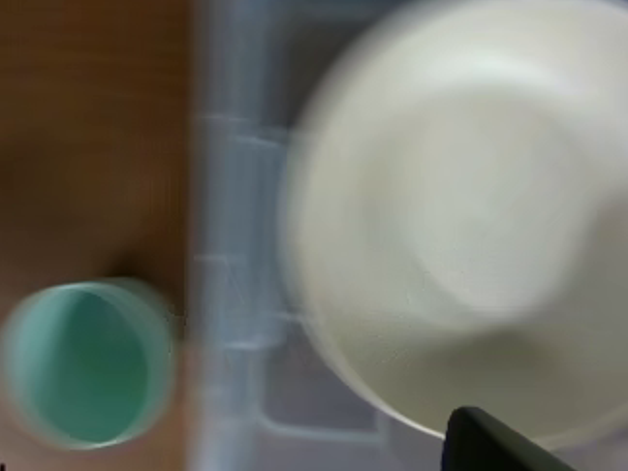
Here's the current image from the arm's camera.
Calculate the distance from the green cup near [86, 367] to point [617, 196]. Approximately 29.4 centimeters.
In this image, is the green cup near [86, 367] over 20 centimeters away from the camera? yes
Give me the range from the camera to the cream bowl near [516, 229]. The camera is 33.9 centimeters from the cream bowl near [516, 229].
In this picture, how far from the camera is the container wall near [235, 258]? Approximately 24.7 centimeters.
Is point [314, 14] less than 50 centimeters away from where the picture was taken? yes
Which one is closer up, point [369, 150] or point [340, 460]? It looks like point [369, 150] is nearer.
